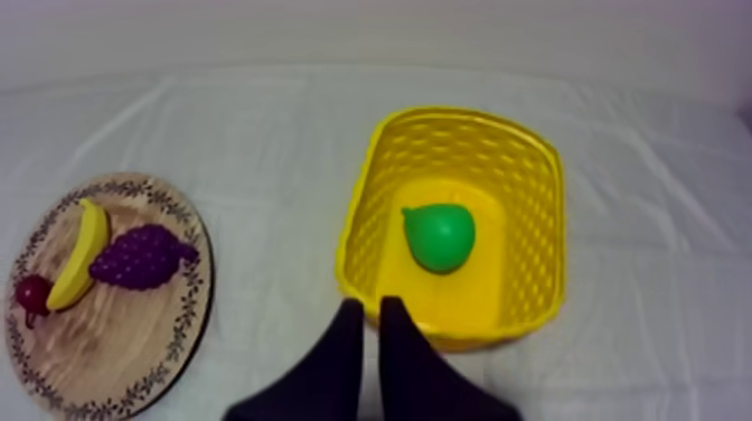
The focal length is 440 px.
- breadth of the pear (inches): 2.5
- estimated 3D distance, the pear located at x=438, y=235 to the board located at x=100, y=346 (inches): 14.6
